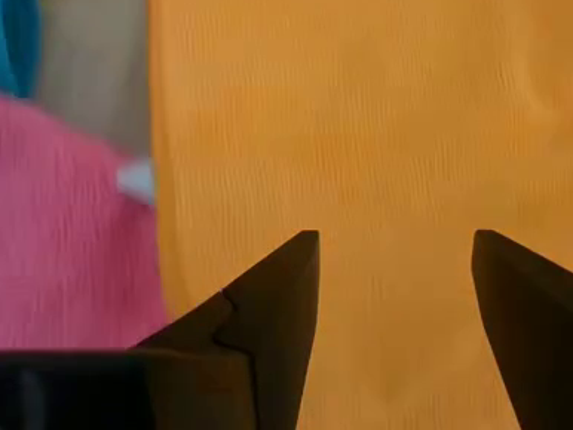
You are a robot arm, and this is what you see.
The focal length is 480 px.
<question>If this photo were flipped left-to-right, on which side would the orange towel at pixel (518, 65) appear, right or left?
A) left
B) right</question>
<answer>A) left</answer>
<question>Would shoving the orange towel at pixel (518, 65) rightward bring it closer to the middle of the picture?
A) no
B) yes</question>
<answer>A) no</answer>
